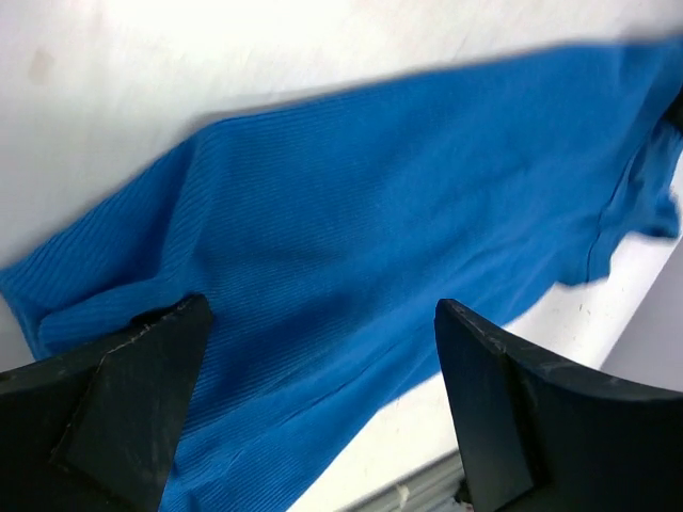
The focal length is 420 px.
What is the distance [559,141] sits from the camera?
0.782 ft

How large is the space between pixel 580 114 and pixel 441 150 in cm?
11.5

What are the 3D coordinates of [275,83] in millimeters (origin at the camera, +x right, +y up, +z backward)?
(-18, 55, -130)

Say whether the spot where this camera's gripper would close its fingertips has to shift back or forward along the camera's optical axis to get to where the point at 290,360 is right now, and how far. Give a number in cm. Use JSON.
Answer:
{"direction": "forward", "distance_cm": 2.3}

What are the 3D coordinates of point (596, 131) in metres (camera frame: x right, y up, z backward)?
(0.162, 0.079, -0.256)

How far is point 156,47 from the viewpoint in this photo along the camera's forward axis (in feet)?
0.350

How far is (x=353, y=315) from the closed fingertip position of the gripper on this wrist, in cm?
4.2

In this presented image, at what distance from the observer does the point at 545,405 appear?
71mm

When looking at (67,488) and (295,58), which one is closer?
(67,488)

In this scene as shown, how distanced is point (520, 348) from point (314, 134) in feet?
0.306

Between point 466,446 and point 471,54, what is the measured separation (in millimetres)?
150

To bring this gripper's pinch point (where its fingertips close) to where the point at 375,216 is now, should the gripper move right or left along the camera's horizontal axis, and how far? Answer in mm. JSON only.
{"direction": "right", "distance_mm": 23}

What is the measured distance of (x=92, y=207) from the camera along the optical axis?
0.378 ft

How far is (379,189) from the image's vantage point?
17.0 centimetres

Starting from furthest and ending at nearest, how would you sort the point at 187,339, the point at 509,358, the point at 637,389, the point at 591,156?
1. the point at 591,156
2. the point at 187,339
3. the point at 509,358
4. the point at 637,389

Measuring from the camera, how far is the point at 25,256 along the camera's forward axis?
11.0cm

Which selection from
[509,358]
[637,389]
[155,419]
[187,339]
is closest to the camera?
[637,389]

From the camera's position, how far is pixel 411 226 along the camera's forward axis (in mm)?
192

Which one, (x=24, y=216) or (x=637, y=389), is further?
(x=24, y=216)

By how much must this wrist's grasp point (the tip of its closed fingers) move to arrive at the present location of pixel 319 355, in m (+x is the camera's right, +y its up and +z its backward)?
(-0.001, -0.025, -0.032)

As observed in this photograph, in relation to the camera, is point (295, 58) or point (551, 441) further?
point (295, 58)

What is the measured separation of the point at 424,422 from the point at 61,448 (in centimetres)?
30.1

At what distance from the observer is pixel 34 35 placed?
92 millimetres

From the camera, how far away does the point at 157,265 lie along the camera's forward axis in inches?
4.97

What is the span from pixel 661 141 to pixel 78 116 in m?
0.395

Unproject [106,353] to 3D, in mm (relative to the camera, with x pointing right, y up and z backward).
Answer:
(-50, -21, -92)

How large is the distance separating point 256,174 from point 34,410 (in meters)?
0.091
